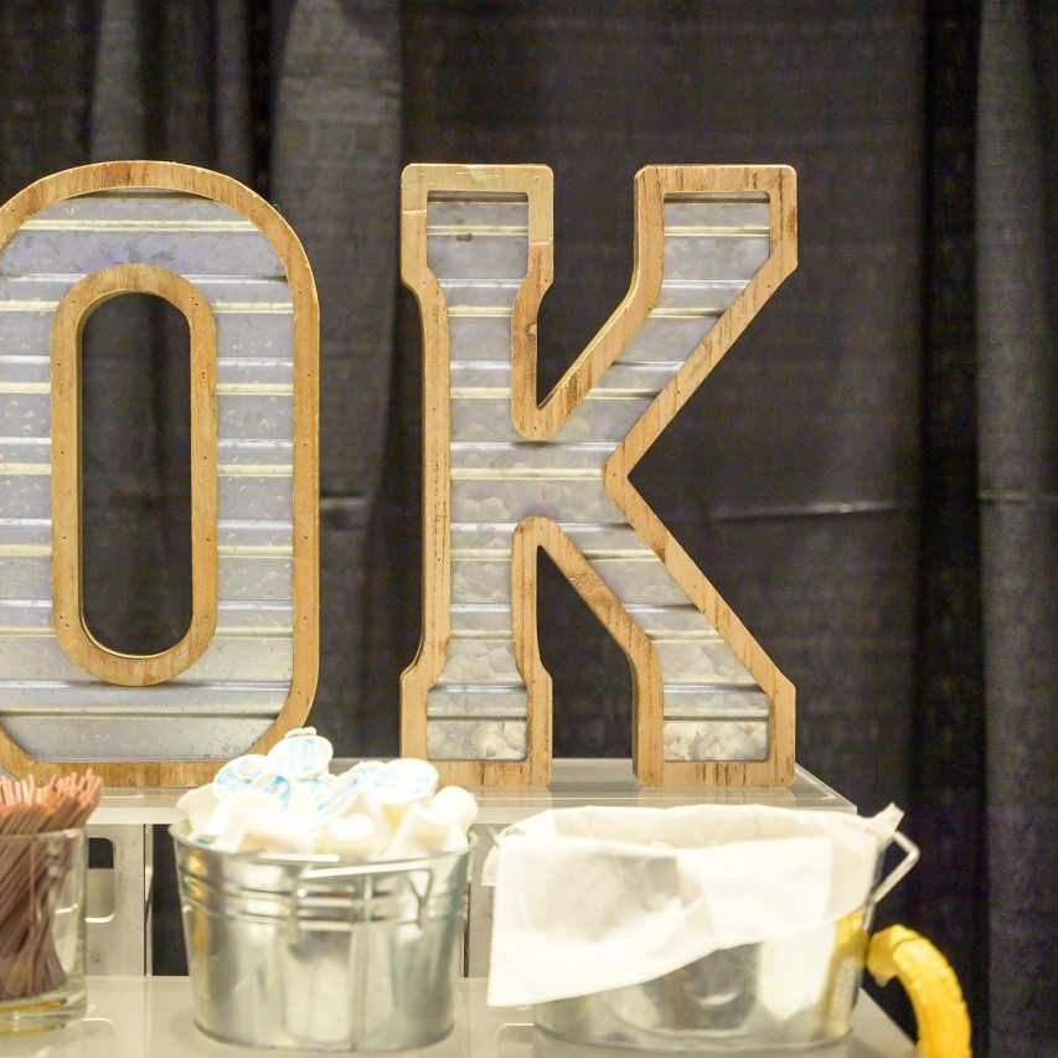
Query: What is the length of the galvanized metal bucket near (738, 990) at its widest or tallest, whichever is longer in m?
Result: 0.20 meters
